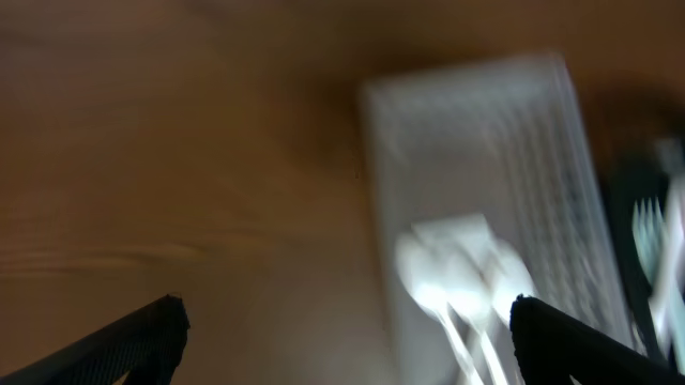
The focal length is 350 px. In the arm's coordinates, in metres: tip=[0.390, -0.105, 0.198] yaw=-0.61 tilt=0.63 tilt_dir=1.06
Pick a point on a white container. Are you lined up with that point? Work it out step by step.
White container: at (478, 144)
Spot straight below the gripper: (360, 273)
Error right in the picture ~ 0.103 m
Error up in the picture ~ 0.111 m
Picture right, in the arm's axes = (cos(yaw), sin(yaw)) = (cos(-0.61), sin(-0.61)) = (0.820, -0.573)
Picture up, in the arm's axes = (-sin(yaw), cos(yaw)) = (0.573, 0.820)
Move = error right * picture right + error up * picture up = 0.103 * (0.820, -0.573) + 0.111 * (0.573, 0.820) = (0.148, 0.032) m
Goal = tip + move = (0.390, -0.105) + (0.148, 0.032) = (0.538, -0.073) m
Distance to move = sqrt(0.148**2 + 0.032**2) = 0.151 m
Lined up (within 0.02 m)? 0.151 >= 0.02, so no
